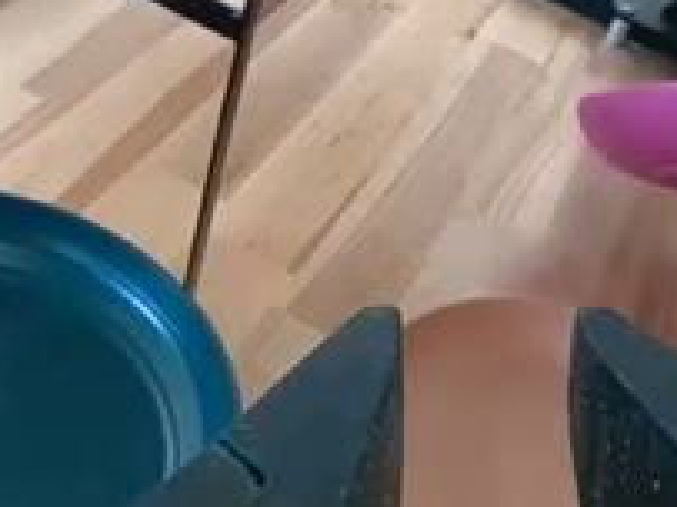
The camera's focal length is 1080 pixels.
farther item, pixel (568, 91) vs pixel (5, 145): pixel (568, 91)
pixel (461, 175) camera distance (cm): 55.7
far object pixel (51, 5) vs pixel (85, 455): pixel (51, 5)
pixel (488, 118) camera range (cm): 60.5
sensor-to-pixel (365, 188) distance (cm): 52.9
